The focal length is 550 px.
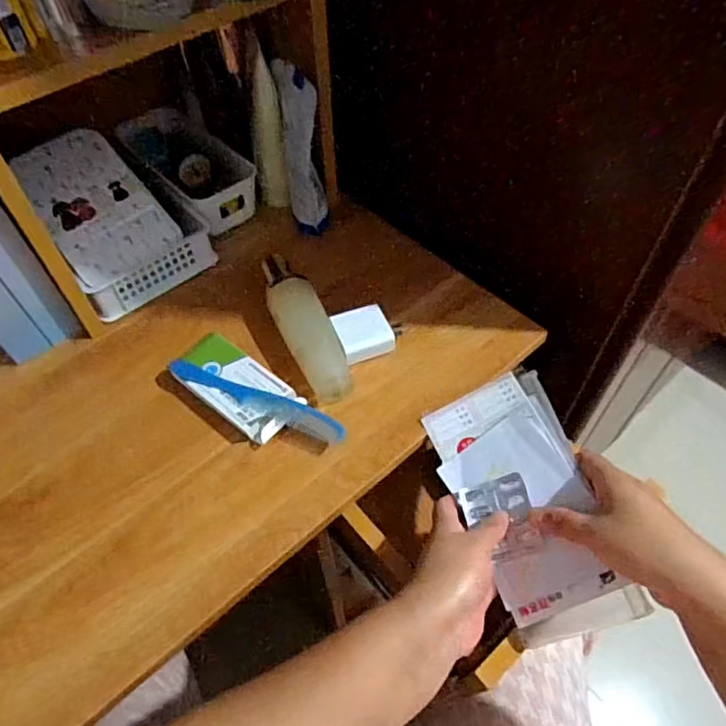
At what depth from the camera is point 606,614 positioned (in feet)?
1.297

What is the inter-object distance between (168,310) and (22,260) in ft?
0.459

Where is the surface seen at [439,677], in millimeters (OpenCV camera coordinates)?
(49, 200, 349)

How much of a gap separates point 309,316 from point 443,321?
5.55 inches

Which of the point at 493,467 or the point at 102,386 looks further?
the point at 102,386

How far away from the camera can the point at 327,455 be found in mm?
477

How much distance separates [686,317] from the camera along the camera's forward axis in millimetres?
1283

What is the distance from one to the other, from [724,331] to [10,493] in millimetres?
1380

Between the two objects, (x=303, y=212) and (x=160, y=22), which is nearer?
(x=160, y=22)

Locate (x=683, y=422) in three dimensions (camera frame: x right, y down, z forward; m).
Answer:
(0.750, 0.140, 1.308)

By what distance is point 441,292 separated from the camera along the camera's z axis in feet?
1.935

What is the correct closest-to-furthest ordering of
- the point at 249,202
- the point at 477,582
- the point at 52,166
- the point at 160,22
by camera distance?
the point at 477,582, the point at 160,22, the point at 52,166, the point at 249,202

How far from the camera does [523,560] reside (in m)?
0.422

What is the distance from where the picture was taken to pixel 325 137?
24.13 inches

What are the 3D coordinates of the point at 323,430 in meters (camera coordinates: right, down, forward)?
(-0.034, 0.058, 0.478)

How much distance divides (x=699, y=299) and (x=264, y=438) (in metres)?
1.163

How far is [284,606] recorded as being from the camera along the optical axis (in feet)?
1.752

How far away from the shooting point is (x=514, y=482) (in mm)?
448

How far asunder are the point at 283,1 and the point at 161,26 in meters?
0.116

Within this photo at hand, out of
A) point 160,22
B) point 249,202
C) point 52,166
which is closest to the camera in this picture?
point 160,22

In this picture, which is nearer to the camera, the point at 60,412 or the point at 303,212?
the point at 60,412

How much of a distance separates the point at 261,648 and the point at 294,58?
0.559 meters

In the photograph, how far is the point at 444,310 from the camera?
0.578 metres
